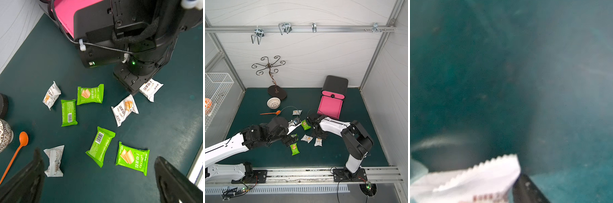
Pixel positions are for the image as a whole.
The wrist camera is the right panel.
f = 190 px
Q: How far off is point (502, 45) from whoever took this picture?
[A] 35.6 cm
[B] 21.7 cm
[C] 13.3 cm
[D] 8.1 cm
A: D
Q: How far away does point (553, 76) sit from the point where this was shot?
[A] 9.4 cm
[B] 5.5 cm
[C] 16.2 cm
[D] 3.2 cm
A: A
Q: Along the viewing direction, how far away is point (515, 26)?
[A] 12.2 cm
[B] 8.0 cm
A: B
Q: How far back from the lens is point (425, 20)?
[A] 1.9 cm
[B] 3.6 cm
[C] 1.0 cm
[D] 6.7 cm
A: D
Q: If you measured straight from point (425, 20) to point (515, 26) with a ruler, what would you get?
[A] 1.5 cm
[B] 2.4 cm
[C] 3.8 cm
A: C
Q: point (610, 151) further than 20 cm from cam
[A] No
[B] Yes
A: A
